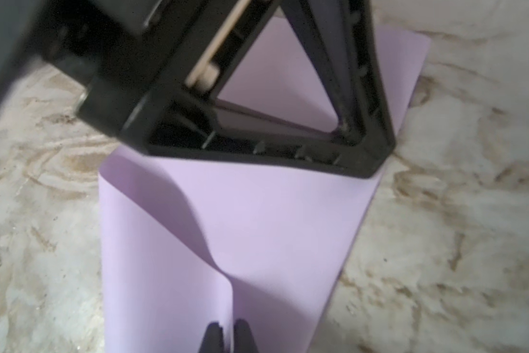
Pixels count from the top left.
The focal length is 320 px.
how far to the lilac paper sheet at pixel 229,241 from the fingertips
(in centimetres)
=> 2.9
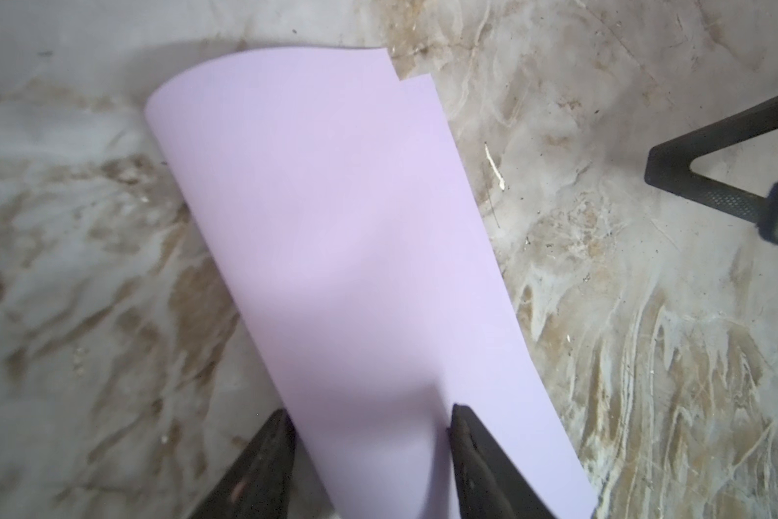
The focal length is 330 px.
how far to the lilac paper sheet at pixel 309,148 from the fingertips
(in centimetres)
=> 8.0
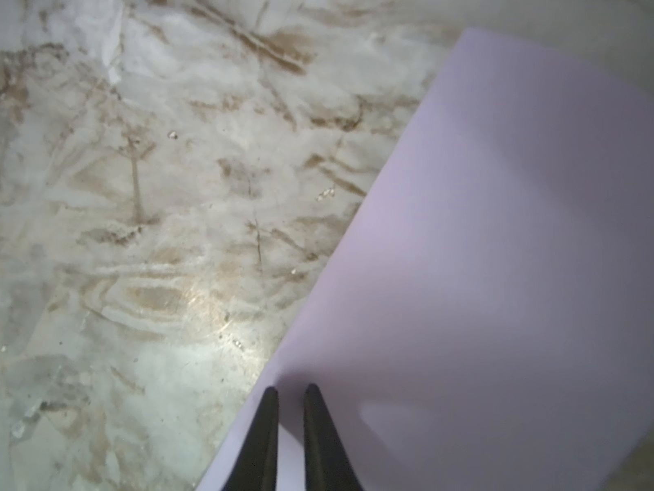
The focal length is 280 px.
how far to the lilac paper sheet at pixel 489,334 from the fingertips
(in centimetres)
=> 6.7
